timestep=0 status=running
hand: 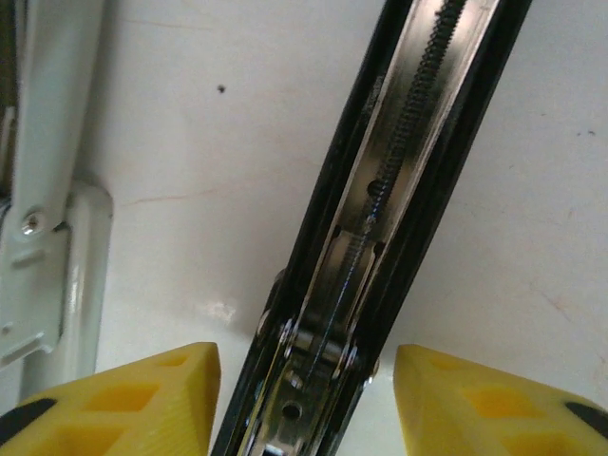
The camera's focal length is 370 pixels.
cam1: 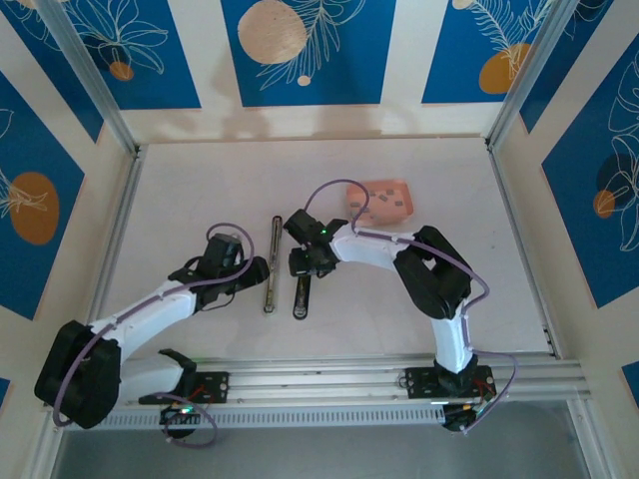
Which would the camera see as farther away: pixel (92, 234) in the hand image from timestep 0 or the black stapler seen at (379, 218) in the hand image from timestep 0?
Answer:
Pixel (92, 234) in the hand image from timestep 0.
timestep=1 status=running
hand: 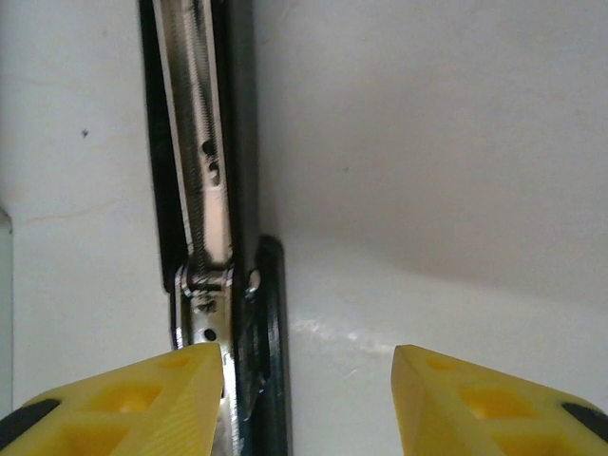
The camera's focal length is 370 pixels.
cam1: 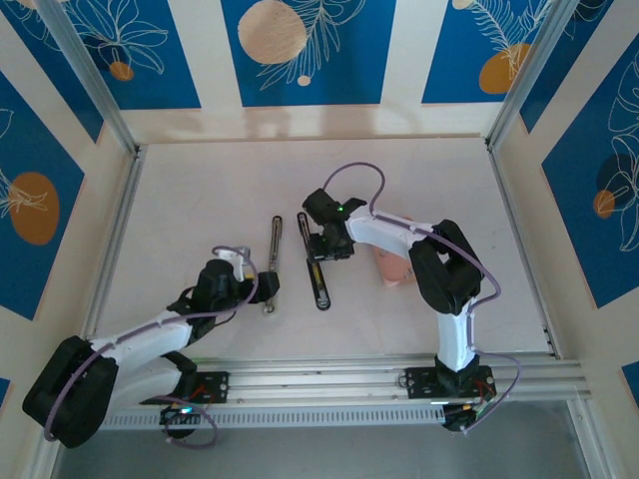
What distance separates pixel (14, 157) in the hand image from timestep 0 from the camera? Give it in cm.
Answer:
8.4 cm.
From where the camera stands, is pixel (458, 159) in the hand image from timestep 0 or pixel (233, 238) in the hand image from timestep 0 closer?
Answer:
Pixel (458, 159) in the hand image from timestep 0.
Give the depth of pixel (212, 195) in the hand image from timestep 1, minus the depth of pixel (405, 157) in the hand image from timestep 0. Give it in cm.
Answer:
2.6 cm.
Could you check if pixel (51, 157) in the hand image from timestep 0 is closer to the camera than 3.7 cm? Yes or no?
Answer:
No.
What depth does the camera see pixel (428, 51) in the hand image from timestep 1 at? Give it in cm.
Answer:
10.0 cm.
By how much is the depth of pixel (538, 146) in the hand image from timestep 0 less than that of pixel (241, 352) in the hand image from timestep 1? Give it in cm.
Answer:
2.1 cm.
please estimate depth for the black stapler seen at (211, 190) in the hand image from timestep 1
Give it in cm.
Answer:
9.4 cm.
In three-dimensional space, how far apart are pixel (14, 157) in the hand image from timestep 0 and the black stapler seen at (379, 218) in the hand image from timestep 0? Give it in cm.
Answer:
8.3 cm.
